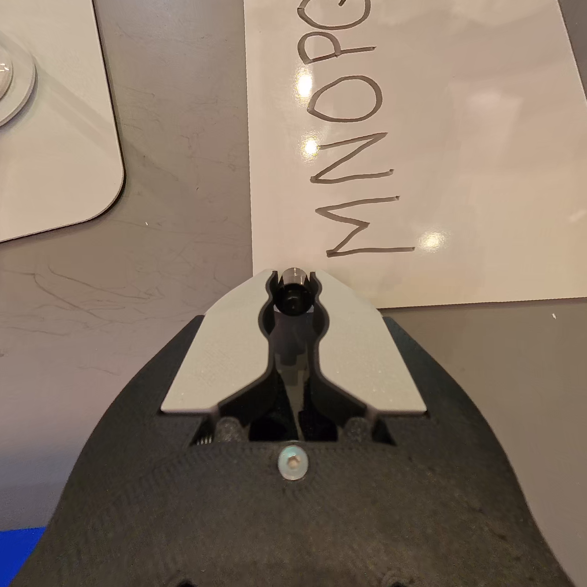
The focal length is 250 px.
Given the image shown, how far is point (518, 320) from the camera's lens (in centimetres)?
14.4

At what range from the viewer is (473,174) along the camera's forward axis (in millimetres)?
158

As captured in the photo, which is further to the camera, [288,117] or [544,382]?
[288,117]

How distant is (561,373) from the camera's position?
0.139m

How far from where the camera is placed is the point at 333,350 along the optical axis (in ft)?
0.259

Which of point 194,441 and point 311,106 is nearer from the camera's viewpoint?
point 194,441

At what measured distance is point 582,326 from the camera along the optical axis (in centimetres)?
14.3

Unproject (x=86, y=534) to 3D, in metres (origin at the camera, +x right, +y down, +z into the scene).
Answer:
(-0.034, 0.039, 0.040)

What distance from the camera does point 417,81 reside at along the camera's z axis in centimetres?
16.9

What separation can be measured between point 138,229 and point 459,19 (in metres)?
0.268

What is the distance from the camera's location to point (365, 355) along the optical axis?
0.077m

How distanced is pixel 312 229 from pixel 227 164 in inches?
2.78

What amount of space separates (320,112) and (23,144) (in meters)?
0.193

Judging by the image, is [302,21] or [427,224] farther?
[302,21]

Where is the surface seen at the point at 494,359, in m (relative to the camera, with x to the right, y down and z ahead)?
(0.114, 0.038, 0.140)

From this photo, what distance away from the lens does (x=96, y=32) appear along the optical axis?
17.2cm

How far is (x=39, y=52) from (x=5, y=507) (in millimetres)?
280
